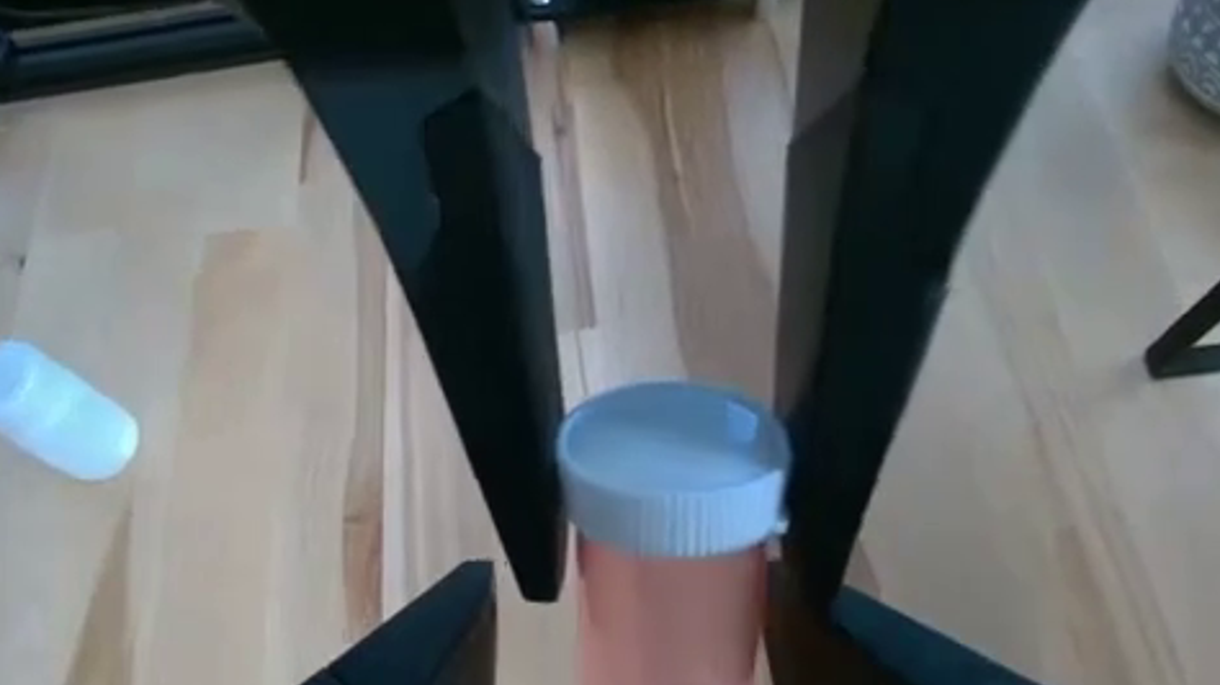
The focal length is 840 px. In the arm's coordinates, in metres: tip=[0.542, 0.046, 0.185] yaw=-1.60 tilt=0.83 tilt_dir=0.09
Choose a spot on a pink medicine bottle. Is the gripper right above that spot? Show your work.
Pink medicine bottle: at (670, 681)
Spot straight below the gripper: (644, 589)
Error right in the picture ≈ 0.002 m
Error up in the picture ≈ -0.014 m
Picture right, in the arm's axes = (cos(yaw), sin(yaw)) = (cos(-1.60), sin(-1.60)) = (-0.029, -1.000)
Picture up, in the arm's axes = (-sin(yaw), cos(yaw)) = (1.000, -0.029)
Move = error right × picture right + error up × picture up = 0.002 × (-0.029, -1.000) + (-0.014) × (1.000, -0.029) = (-0.014, -0.002) m
New position = tip + move = (0.542, 0.046) + (-0.014, -0.002) = (0.528, 0.044) m
Length of the move = √((-0.014)² + (-0.002)²) = 0.014 m
Lined up (within 0.02 m)? 0.014 < 0.02, so yes
